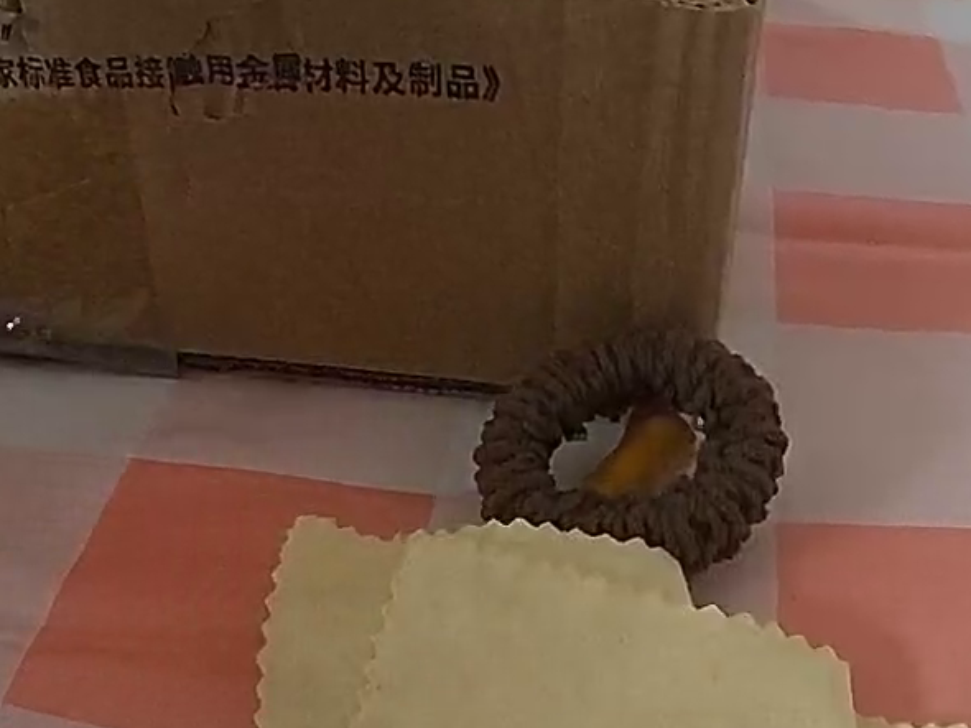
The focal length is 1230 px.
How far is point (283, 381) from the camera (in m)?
0.22
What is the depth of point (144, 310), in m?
0.21
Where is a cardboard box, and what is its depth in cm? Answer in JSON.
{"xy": [211, 154], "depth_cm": 18.9}
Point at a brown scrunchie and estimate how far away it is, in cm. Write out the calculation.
Pixel: (696, 378)
Endpoints: (499, 402), (779, 479)
Size in pixels = √((779 - 499)² + (479 - 402)²) = 290 px
Actual size ≈ 4.6 cm
Distance from the camera = focal length × actual size / size in pixels = 1230 × 4.6 / 290 = 19.5 cm
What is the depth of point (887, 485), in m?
0.20
